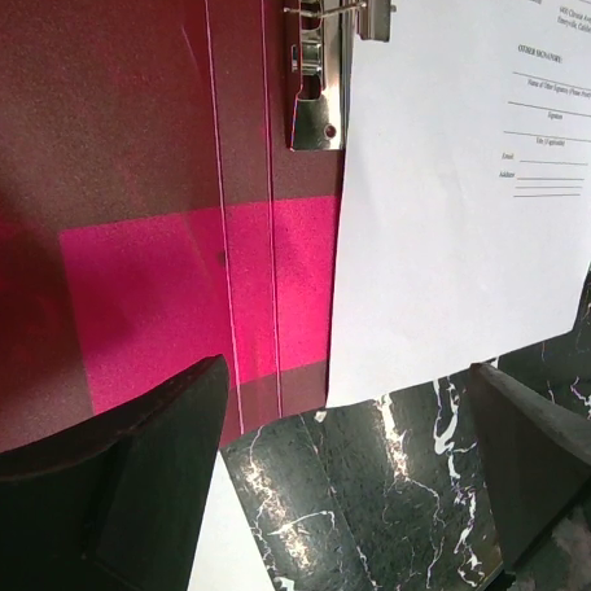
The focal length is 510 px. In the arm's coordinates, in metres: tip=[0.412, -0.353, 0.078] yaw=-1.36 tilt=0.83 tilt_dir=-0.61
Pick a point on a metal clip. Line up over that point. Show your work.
Metal clip: pixel (331, 16)
Spot straight below the gripper: (255, 315)
Error right in the image ≈ 0.028 m
Error up in the image ≈ 0.103 m
Image right, in the arm's axes = (cos(yaw), sin(yaw)) = (cos(-1.36), sin(-1.36)) = (0.209, -0.978)
Image up, in the arm's axes = (-sin(yaw), cos(yaw)) = (0.978, 0.209)
Move = error right * image right + error up * image up = 0.028 * (0.209, -0.978) + 0.103 * (0.978, 0.209) = (0.107, -0.006) m
Target = tip + move = (0.412, -0.353) + (0.107, -0.006) = (0.519, -0.359) m
Length of the move = sqrt(0.107^2 + (-0.006)^2) = 0.107 m
Lined up before moving (within 0.02 m)? 0.107 >= 0.02, so no
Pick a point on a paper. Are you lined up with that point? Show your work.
Paper: pixel (500, 123)
Spot straight below the gripper: (255, 315)
Error right in the image ≈ 0.132 m
Error up in the image ≈ 0.071 m
Image right, in the arm's axes = (cos(yaw), sin(yaw)) = (cos(-1.36), sin(-1.36)) = (0.209, -0.978)
Image up, in the arm's axes = (-sin(yaw), cos(yaw)) = (0.978, 0.209)
Move = error right * image right + error up * image up = 0.132 * (0.209, -0.978) + 0.071 * (0.978, 0.209) = (0.097, -0.114) m
Target = tip + move = (0.412, -0.353) + (0.097, -0.114) = (0.509, -0.467) m
Length of the move = sqrt(0.097^2 + (-0.114)^2) = 0.150 m
Lined up (within 0.02 m)? 0.150 >= 0.02, so no
